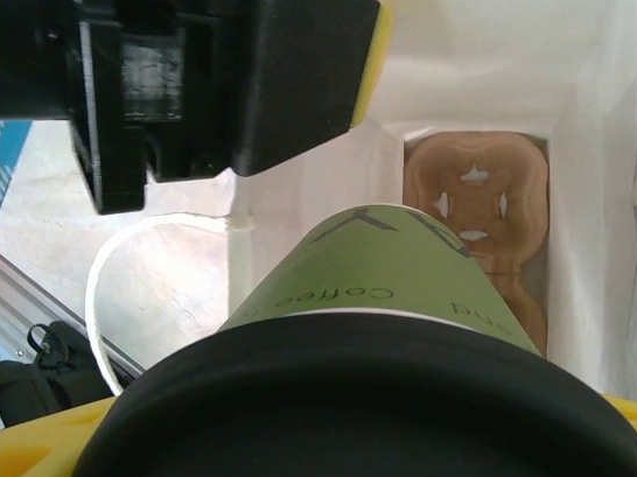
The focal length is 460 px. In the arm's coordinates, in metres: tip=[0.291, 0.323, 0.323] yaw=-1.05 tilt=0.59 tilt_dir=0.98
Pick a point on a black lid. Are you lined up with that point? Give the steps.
Black lid: at (354, 429)
Going straight down, the gripper lands at: (355, 415)
Error right in the picture: about 0.010 m
Error up in the picture: about 0.009 m, ignoring height (the point only appears below the landing spot because of the viewpoint)
Picture right, in the arm's axes = (cos(yaw), sin(yaw)) = (cos(-1.05), sin(-1.05)) = (0.498, -0.867)
Picture up, in the arm's axes = (-sin(yaw), cos(yaw)) = (0.867, 0.498)
Move = error right * picture right + error up * picture up = 0.010 * (0.498, -0.867) + 0.009 * (0.867, 0.498) = (0.013, -0.004) m
New position = tip + move = (0.291, 0.323) + (0.013, -0.004) = (0.304, 0.319) m
Distance to move = sqrt(0.013^2 + (-0.004)^2) = 0.014 m
Lined up (within 0.02 m)? 0.014 < 0.02, so yes
